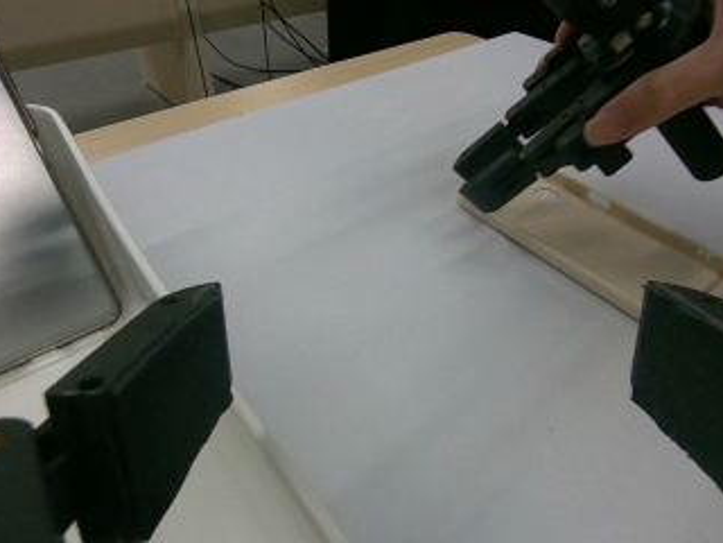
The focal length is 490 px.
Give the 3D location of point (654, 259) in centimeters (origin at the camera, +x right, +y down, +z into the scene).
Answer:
(18.7, -0.8, 30.0)

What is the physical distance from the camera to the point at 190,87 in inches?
67.62

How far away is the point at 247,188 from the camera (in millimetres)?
356

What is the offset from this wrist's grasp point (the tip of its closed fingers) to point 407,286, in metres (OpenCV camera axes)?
(0.010, 0.001, 0.171)

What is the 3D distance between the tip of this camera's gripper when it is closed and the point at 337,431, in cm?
12.4

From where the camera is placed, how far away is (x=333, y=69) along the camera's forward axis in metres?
0.573

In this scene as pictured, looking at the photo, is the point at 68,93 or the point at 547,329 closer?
the point at 547,329

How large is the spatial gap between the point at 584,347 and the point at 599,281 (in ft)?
0.161

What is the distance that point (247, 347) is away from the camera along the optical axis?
250 mm

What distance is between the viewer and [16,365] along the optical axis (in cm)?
24.1

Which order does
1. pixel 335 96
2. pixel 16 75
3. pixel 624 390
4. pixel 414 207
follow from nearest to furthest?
1. pixel 624 390
2. pixel 414 207
3. pixel 335 96
4. pixel 16 75

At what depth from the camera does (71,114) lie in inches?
73.31

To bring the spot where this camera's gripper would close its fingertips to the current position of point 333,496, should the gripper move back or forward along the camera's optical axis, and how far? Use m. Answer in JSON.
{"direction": "forward", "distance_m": 0.082}

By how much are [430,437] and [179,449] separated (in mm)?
155

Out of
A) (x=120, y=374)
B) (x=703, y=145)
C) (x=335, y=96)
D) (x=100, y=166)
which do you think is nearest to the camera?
(x=120, y=374)

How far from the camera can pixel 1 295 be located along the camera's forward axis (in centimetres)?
23.4

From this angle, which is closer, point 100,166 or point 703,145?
point 703,145

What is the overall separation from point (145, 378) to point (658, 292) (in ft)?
0.286

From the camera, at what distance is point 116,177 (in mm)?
362

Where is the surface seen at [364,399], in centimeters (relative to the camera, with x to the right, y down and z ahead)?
(0.2, 5.9, 22.8)

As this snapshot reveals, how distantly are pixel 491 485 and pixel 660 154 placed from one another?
0.339m

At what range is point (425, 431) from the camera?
0.710 ft

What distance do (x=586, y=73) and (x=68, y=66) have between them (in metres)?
2.496

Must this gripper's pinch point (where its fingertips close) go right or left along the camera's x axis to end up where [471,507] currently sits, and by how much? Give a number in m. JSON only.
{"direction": "right", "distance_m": 0.027}

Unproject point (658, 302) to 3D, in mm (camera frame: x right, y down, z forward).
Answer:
(55, 6, 87)

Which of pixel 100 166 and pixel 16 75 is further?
pixel 16 75

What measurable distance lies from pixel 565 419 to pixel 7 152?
0.279 meters
